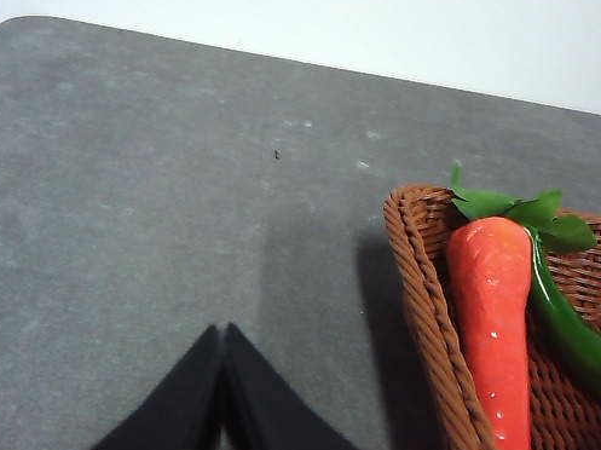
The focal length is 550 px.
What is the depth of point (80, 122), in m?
0.487
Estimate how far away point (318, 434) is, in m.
0.080
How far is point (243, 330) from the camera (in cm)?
30.2
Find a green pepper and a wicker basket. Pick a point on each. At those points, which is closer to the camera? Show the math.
Green pepper: pixel (575, 342), depth ≈ 28.2 cm
Wicker basket: pixel (422, 215), depth ≈ 31.9 cm
Comparison: 28.2 < 31.9
Answer: green pepper
